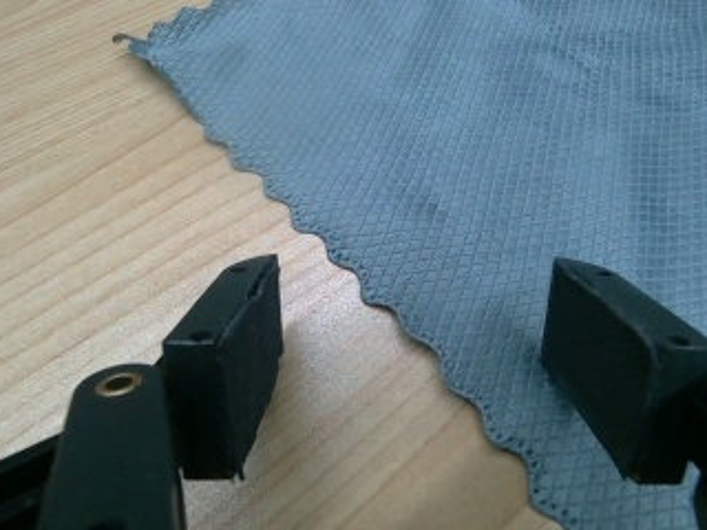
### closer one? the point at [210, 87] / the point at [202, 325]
The point at [202, 325]

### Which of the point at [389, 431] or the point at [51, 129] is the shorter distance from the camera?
The point at [389, 431]

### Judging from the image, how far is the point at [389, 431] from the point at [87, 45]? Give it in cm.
16 centimeters

